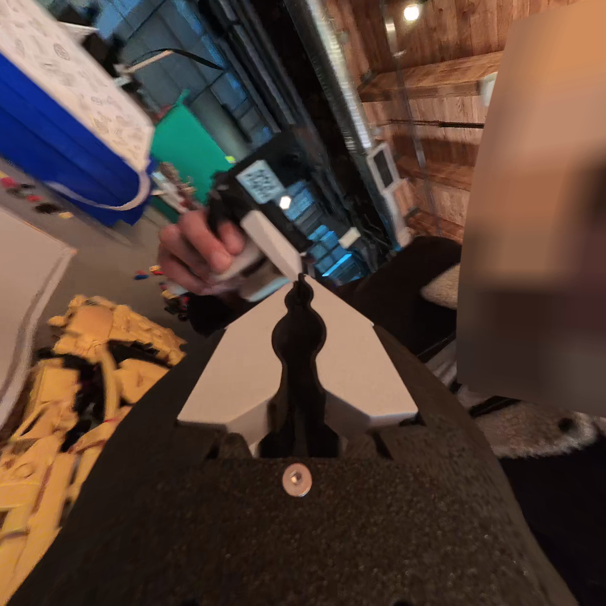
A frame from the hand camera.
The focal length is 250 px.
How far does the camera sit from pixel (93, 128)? Estimated at 37.6cm.
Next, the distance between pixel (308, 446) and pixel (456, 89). Looks like 337.5cm.
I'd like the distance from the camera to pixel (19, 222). Roughly 25.9cm.
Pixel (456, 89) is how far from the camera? Maybe 242.2cm.
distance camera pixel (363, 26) Somewhere near 322.1cm.
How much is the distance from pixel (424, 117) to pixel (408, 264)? Best guess: 414.6cm.
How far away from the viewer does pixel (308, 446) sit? Estimated at 33.8cm.
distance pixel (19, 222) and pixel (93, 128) They're about 21.3cm apart.
